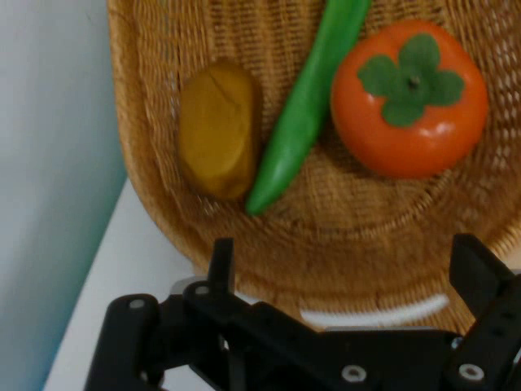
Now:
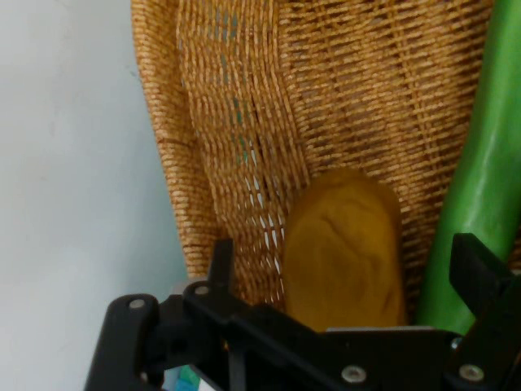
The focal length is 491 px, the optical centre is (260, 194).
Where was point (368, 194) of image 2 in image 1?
[238, 74]
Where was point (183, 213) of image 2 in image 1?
[117, 60]
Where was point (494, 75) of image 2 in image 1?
[324, 21]
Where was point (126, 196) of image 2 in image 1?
[62, 110]
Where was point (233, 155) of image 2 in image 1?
[157, 49]
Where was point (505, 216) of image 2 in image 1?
[317, 104]
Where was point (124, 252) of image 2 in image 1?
[50, 154]
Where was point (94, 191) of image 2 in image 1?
[38, 95]
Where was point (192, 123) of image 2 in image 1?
[133, 15]
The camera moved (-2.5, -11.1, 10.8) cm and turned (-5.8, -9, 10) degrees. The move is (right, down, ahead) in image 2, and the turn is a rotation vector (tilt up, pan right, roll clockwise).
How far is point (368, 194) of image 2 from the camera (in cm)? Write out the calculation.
Same point in image 1: (238, 74)
Lens distortion: small
With the camera's turn undone = (238, 74) rotated by (5.8, 9, -10) degrees = (290, 19)
Shift in y = 19 - 194 = -175 px
Pixels from centre = 19 - 194 = -175 px
Depth = (focal length * move down - pixels from centre * move ahead) / shift = (491 * (-11.1) - (-175) * 10.8) / (-175) = (-5450.1 - (-1890)) / (-175) = -3560.1 / (-175) = 20.3 cm
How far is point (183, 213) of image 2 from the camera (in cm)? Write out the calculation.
Same point in image 1: (117, 60)
Lens distortion: small
With the camera's turn undone = (117, 60) rotated by (5.8, 9, -10) degrees = (169, 32)
Shift in y = 32 - 213 = -181 px
Pixels from centre = 32 - 194 = -162 px
Depth = (focal length * move down - pixels from centre * move ahead) / shift = (491 * (-11.1) - (-162) * 10.8) / (-181) = (-5450.1 - (-1749.6)) / (-181) = -3700.5 / (-181) = 20.4 cm
